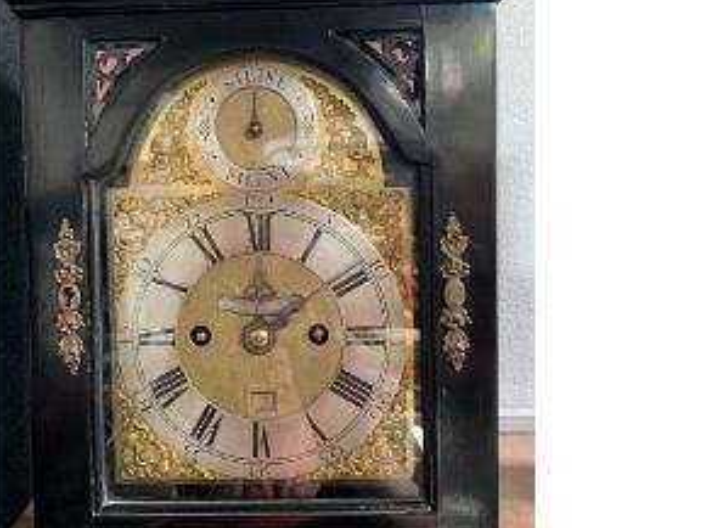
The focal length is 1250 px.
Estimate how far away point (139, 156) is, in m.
0.71
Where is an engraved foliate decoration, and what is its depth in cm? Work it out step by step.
Location: (453, 293)
Endpoints: (453, 212), (456, 368)
Size in the image = √((456 − 453)² + (368 − 212)²) = 156 px
Physical size ≈ 8.6 cm
Depth = focal length × physical size ÷ size in the image = 1250 × 8.6 ÷ 156 = 68.9 cm
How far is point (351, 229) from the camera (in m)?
0.70
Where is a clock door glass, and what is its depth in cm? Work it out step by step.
Location: (261, 298)
Endpoints: (261, 54), (266, 492)
Size in the image = √((266 − 261)² + (492 − 54)²) = 438 px
Physical size ≈ 24.7 cm
Depth = focal length × physical size ÷ size in the image = 1250 × 24.7 ÷ 438 = 70.5 cm
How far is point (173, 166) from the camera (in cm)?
70.8
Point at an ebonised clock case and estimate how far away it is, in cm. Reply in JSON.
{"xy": [451, 166], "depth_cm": 68.9}
